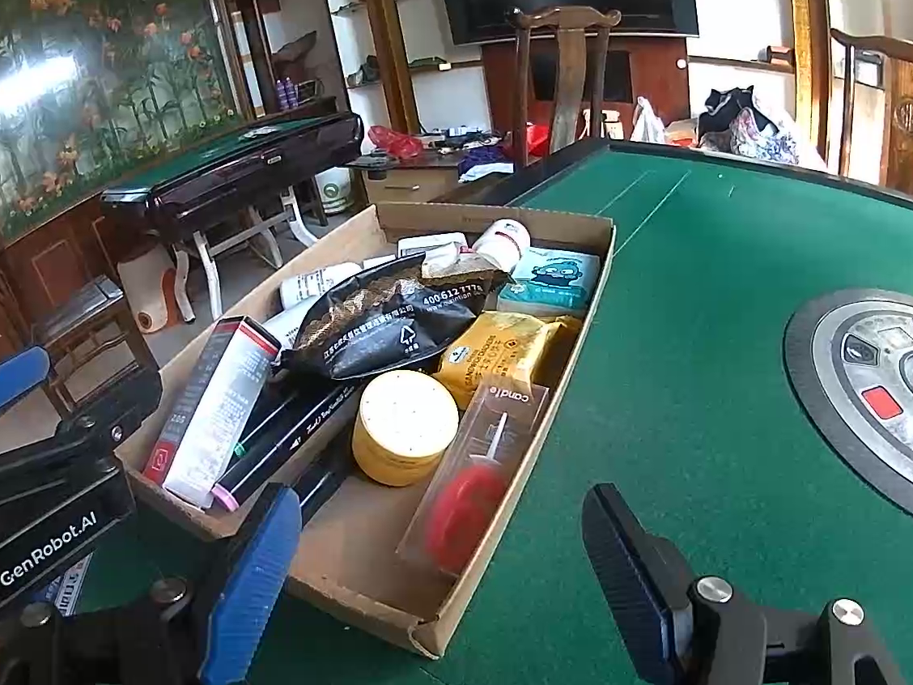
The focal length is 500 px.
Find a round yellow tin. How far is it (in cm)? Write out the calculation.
Location: (404, 425)
Edges: (384, 484), (423, 373)
Span in the image = √((423 − 384)² + (484 − 373)²) = 118 px
Real span ≈ 5.0 cm
Distance = focal length × real span ÷ span in the image = 500 × 5.0 ÷ 118 = 21.2 cm
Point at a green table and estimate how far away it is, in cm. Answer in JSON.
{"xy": [690, 393], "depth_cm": 24.1}
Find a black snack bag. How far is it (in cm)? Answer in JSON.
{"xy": [390, 328], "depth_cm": 24.3}
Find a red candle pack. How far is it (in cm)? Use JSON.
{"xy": [479, 482], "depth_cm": 18.9}
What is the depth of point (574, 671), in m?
0.141
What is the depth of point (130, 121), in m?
2.269
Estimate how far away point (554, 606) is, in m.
0.164
